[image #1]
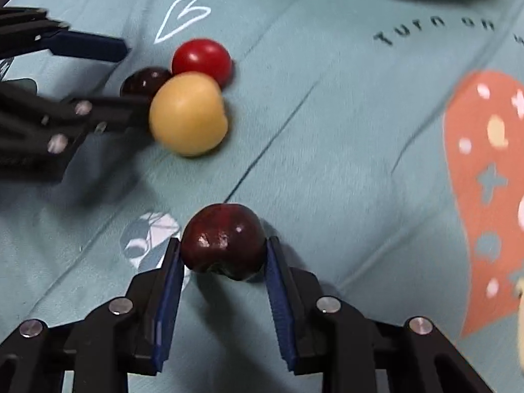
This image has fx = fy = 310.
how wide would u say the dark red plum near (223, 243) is 0.031 meters
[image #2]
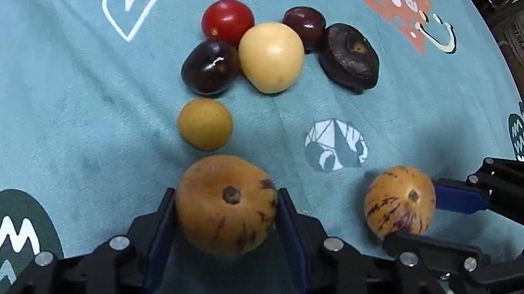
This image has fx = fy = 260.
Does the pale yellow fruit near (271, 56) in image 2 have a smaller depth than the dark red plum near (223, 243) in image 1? No
